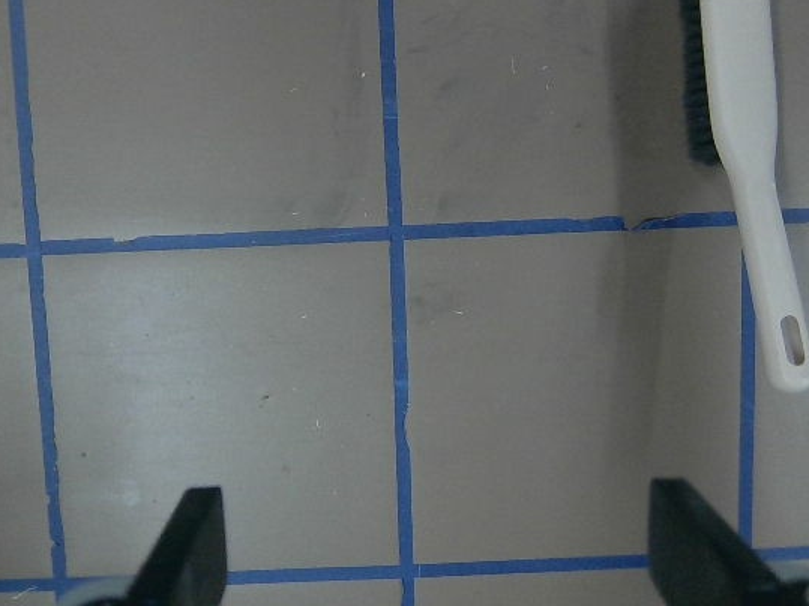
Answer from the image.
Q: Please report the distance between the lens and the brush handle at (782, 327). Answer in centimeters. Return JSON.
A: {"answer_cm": 39.7}
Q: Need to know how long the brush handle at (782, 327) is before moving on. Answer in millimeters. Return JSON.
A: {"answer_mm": 124}
